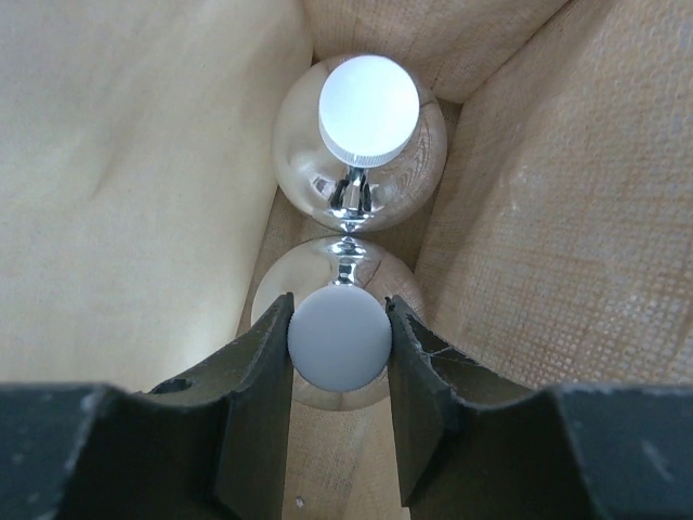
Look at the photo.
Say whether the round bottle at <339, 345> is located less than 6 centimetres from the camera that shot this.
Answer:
No.
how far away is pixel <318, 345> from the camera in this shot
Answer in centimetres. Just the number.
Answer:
11.9
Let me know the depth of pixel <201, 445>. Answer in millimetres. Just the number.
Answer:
51
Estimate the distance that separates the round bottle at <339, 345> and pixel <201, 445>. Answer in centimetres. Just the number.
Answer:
7.0
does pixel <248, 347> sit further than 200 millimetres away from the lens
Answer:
No.
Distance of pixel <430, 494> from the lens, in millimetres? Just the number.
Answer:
78
